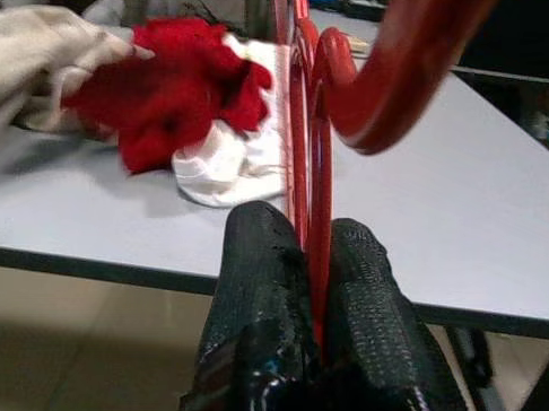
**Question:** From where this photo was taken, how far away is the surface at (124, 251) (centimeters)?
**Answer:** 30.1

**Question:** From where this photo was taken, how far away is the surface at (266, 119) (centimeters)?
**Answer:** 45.1

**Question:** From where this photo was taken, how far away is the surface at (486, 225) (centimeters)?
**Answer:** 38.8

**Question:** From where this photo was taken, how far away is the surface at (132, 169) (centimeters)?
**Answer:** 37.9

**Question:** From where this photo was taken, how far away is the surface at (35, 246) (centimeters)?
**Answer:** 29.3

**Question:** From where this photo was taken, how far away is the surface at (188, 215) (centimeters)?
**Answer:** 34.4

